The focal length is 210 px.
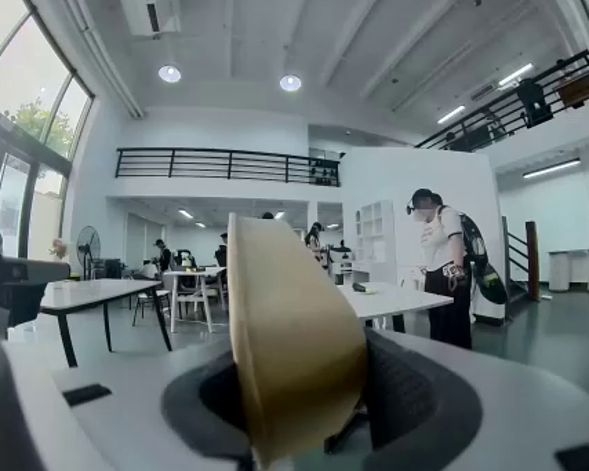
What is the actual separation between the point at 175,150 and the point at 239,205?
2297 millimetres

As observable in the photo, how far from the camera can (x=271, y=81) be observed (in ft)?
16.906

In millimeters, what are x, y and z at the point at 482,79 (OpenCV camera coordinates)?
(5188, -4509, 3599)

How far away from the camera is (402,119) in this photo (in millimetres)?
5985

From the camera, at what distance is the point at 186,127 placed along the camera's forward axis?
4.713 m

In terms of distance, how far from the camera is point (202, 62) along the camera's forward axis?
4177 mm

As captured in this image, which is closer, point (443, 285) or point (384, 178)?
point (443, 285)

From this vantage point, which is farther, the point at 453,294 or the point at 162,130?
the point at 162,130

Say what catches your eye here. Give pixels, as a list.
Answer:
- container [286,335]

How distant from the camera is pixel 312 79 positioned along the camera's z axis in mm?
5187

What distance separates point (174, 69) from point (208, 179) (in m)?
2.530

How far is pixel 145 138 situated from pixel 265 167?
319.1 cm

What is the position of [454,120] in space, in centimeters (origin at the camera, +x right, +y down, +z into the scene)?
(532.6, -394.7, 525.5)

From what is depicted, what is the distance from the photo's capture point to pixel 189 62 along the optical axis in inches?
161.52

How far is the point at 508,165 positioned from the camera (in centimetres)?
235.6

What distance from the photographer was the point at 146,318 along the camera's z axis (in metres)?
2.556

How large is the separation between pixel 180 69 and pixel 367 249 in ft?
21.003

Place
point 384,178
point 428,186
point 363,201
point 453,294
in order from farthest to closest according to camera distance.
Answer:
1. point 363,201
2. point 384,178
3. point 428,186
4. point 453,294
